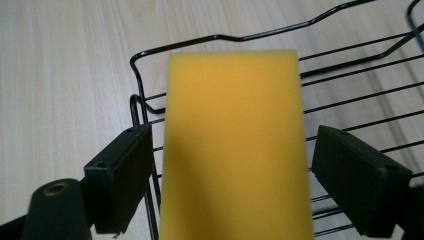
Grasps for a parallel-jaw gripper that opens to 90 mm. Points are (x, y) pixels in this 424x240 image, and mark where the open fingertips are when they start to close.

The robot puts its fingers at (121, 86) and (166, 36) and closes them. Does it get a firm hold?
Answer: No

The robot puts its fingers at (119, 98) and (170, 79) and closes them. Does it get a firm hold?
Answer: Yes

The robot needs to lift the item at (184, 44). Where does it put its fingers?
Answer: [[113, 90], [169, 68]]

